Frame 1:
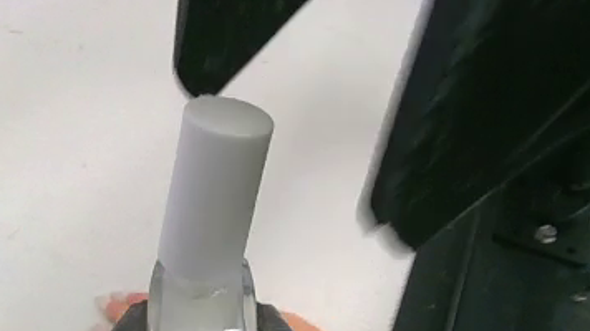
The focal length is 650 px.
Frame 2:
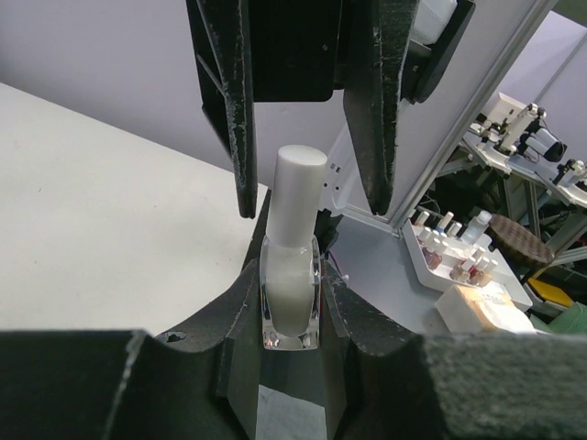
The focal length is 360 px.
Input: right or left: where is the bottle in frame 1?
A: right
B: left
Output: B: left
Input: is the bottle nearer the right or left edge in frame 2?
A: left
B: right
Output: B: right
